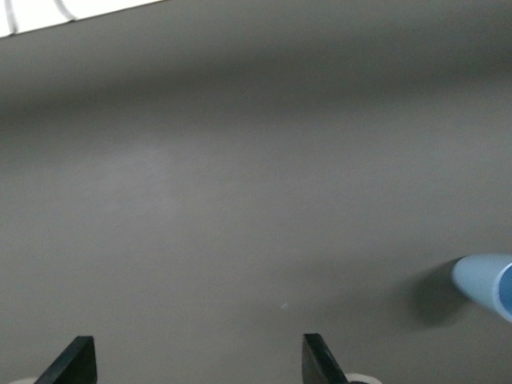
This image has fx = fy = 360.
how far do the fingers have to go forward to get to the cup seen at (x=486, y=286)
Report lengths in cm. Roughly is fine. 28 cm.
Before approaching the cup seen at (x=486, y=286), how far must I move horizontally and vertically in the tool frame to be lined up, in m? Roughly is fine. Right 0.35 m / down 0.04 m.
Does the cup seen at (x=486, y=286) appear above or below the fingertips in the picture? Above.
